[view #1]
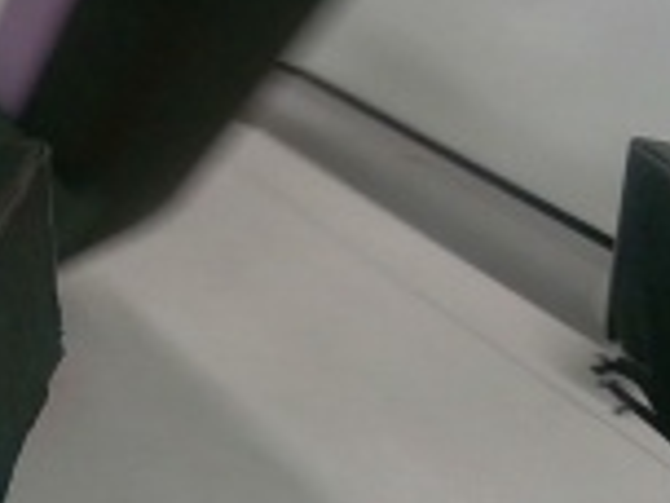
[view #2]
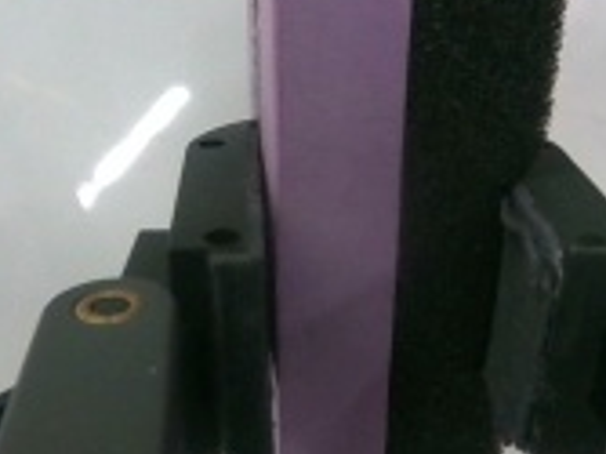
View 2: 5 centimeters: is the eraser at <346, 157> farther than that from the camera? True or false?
True
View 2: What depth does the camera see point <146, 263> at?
I'd estimate 9.4 centimeters.
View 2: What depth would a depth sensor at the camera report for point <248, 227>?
Looks like 8.9 centimeters.
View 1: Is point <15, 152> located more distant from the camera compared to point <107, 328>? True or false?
False
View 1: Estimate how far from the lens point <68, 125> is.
I'd estimate 15.1 centimeters.
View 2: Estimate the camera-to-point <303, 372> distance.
Approximately 10.1 centimeters.
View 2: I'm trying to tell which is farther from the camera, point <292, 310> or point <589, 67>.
Point <589, 67> is further away.
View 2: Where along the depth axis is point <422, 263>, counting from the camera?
9.7 centimeters.
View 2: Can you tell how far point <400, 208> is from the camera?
Maybe 9.4 centimeters.
